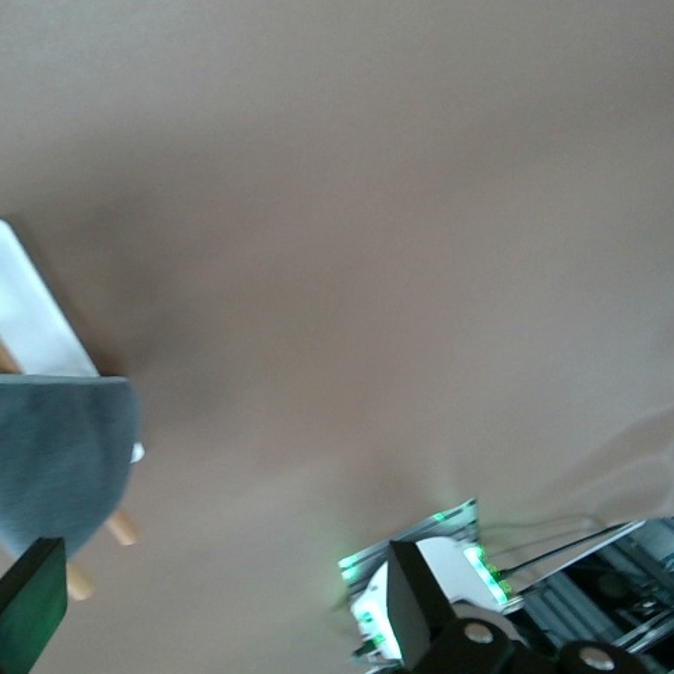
### Relative to my gripper, is the towel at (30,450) on the left or the right?
left

### If the gripper moves 9.8 centimetres in the direction it points, is it still short of the towel, or not? Yes or no?
yes

